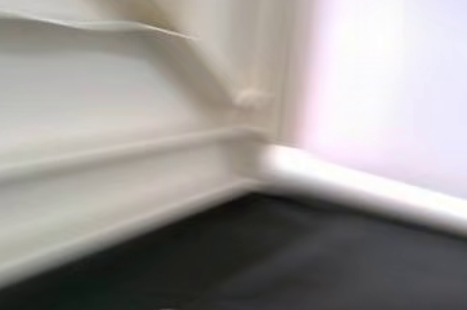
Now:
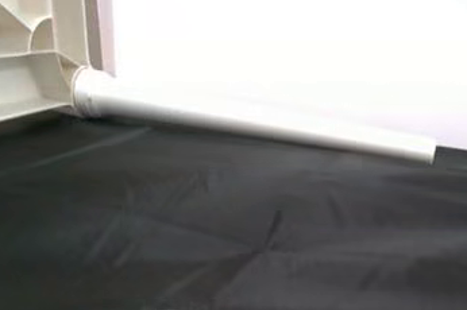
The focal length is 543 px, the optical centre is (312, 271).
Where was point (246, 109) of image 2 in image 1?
[453, 203]
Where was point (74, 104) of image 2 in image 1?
[259, 180]
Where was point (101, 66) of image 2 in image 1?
[290, 140]
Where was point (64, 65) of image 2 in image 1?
[256, 140]
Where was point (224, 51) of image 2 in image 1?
[426, 134]
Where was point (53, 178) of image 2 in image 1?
[265, 285]
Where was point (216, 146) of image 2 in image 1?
[423, 246]
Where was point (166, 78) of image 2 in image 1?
[355, 158]
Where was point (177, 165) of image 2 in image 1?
[392, 272]
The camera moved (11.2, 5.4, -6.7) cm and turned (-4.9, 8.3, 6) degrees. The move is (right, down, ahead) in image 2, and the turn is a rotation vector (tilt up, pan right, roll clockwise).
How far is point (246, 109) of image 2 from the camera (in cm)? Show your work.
Same point in image 1: (453, 203)
Lens distortion: small
Without the rotation = (453, 203) rotated by (4.9, -8.3, -6) degrees = (363, 147)
Shift in x = 363 − 246 = 117 px
Pixels from centre = 363 − 312 = 51 px
Depth = (focal length × move right − pixels from centre × move ahead) ÷ shift = (543 × 11.2 − 51 × (-6.7)) ÷ 117 = (6081.6 − (-341.7)) ÷ 117 = 6423.3 ÷ 117 = 54.9 cm
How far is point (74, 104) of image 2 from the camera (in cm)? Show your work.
Same point in image 1: (259, 180)
Lens distortion: small
Without the rotation = (259, 180) rotated by (4.9, -8.3, -6) degrees = (164, 139)
Shift in x = 164 − 74 = 90 px
Pixels from centre = 164 − 312 = -148 px
Depth = (focal length × move right − pixels from centre × move ahead) ÷ shift = (543 × 11.2 − (-148) × (-6.7)) ÷ 90 = (6081.6 − 991.6) ÷ 90 = 5090 ÷ 90 = 56.6 cm
